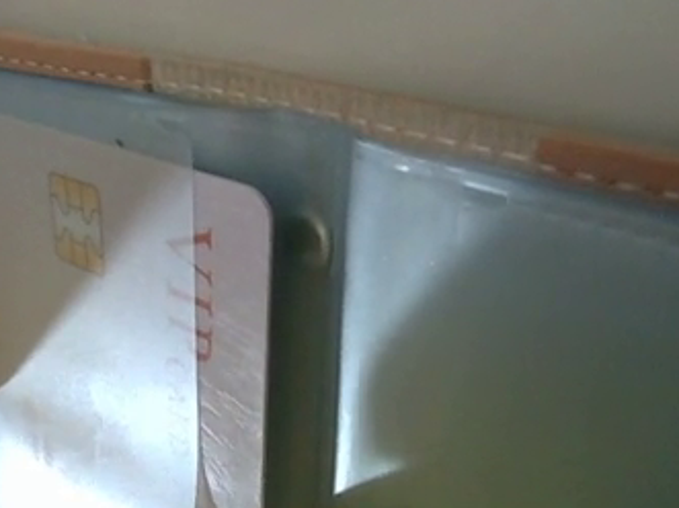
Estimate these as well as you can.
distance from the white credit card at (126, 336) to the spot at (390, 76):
0.048 metres
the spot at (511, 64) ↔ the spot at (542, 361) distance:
0.025 metres
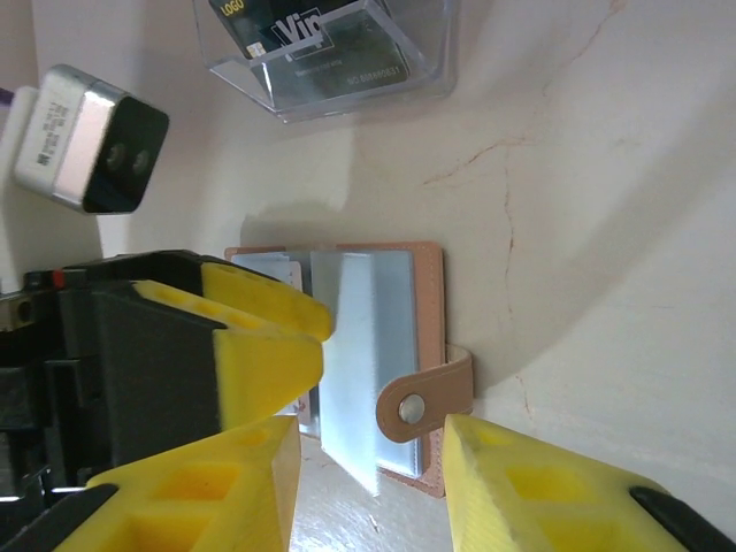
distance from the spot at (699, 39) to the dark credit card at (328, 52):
0.124 metres
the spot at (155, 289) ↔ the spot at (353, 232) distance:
0.092 metres
